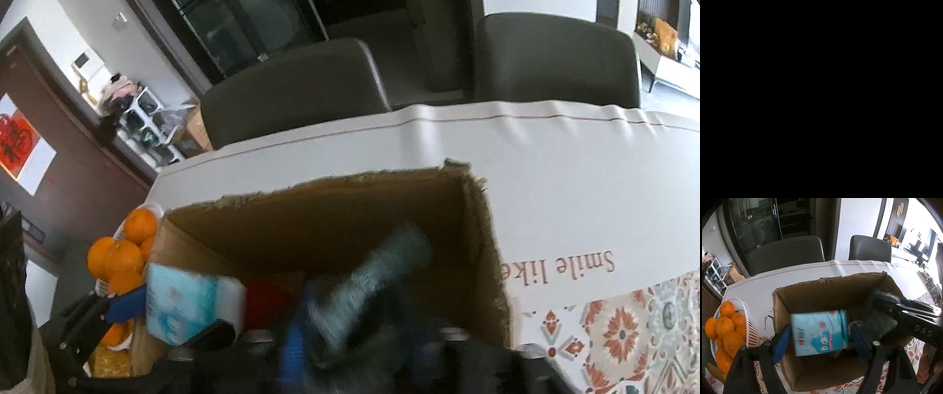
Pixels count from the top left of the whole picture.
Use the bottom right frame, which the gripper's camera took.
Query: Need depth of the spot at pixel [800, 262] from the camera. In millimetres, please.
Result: 394
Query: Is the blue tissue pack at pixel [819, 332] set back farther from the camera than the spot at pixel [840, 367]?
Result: No.
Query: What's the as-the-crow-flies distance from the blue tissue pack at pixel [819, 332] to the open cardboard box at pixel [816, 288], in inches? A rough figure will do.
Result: 3
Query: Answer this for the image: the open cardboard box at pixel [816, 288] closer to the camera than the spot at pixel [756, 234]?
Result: Yes.
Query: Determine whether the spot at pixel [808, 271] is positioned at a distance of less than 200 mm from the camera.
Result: No.
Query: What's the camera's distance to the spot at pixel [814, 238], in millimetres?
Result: 340
